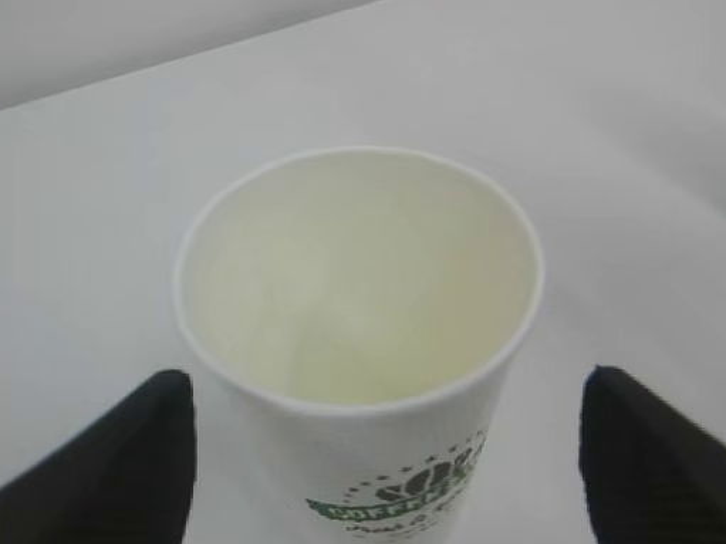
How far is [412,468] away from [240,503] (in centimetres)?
10.3

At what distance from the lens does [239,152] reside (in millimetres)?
393

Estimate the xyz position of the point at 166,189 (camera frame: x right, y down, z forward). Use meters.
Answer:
(-0.104, -0.044, 0.373)

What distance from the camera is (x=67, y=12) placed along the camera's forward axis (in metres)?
0.438

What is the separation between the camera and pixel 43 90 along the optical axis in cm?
46.4

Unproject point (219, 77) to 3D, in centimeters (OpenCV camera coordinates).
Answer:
(-9.4, -12.8, 45.5)

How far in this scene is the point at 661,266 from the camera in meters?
0.309

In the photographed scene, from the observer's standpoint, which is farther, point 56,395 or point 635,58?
point 635,58

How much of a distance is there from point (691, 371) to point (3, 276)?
0.990ft

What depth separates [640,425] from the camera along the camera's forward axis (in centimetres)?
9.4

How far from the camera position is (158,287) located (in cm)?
32.1

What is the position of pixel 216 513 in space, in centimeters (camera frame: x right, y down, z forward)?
(-4.9, 8.1, 24.2)

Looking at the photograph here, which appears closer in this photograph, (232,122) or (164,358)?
(164,358)

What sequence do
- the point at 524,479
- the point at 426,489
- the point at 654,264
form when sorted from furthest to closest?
the point at 654,264 > the point at 524,479 > the point at 426,489

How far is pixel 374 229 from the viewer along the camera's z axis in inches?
8.17

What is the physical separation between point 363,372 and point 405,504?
0.302 feet

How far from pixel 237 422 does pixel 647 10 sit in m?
0.405

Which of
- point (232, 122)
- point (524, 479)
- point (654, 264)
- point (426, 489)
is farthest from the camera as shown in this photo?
point (232, 122)

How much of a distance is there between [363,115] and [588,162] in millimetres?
132

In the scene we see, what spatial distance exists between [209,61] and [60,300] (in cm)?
21.9

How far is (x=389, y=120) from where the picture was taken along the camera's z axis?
0.405 meters

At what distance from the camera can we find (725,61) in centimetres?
42.8

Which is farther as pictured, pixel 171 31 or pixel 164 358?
pixel 171 31
